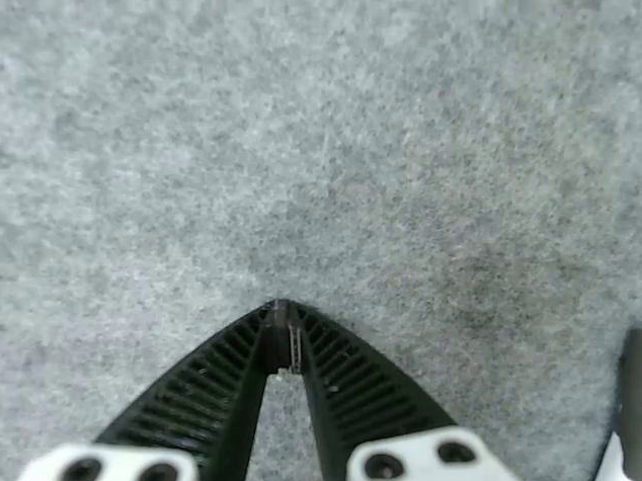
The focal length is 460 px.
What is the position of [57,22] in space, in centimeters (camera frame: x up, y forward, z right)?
(4.6, 9.6, -5.6)

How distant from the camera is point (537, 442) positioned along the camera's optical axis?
0.137 metres

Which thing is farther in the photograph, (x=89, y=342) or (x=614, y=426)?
(x=614, y=426)

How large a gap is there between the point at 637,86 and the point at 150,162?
0.380 ft

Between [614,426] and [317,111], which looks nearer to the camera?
[317,111]

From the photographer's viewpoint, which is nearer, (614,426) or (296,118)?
(296,118)

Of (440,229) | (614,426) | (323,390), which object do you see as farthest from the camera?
(614,426)

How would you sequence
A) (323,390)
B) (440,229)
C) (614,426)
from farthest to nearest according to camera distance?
(614,426) → (440,229) → (323,390)

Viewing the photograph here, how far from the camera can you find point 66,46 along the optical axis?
0.321 feet

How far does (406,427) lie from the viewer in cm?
8.1

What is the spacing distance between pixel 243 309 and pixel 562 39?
0.099 m

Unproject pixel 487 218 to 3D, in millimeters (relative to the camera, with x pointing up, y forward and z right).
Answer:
(6, 116, 42)

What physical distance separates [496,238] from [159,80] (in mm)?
89

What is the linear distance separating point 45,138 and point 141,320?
4.8 centimetres

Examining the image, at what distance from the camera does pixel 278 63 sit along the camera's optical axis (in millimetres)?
102

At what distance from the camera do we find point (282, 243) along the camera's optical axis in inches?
4.49

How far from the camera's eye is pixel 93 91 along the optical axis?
10.1 cm

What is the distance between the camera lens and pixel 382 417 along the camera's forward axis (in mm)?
84

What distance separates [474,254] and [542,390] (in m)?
0.047

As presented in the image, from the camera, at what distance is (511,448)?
5.40 inches

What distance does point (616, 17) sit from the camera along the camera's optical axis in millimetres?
105

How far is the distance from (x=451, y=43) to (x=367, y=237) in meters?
0.048

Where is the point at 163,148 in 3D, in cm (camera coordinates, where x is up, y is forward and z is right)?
(2.1, 10.5, -3.6)
